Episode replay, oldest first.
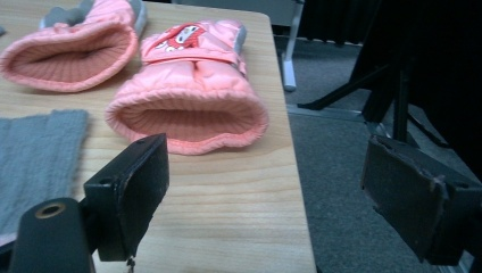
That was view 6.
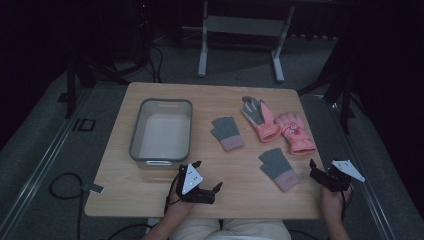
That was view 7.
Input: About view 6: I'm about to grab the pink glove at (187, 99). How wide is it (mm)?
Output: about 81 mm
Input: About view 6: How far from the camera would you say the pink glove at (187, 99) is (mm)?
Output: about 138 mm
